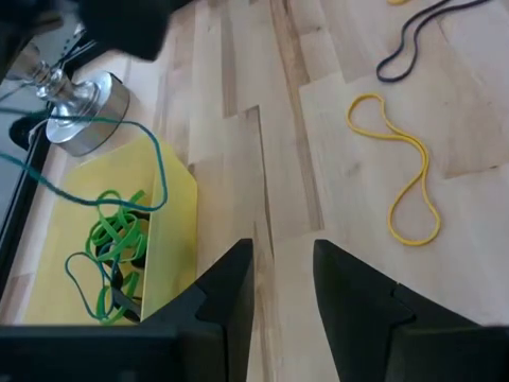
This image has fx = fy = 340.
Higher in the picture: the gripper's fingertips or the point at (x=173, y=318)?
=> the gripper's fingertips
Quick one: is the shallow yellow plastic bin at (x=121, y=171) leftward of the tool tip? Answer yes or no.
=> yes
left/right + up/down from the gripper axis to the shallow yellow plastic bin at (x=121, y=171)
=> 14.3 cm left, 4.0 cm down
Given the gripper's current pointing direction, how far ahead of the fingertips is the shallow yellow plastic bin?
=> around 23.3 cm
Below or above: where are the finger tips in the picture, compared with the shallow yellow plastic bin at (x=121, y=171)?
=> below
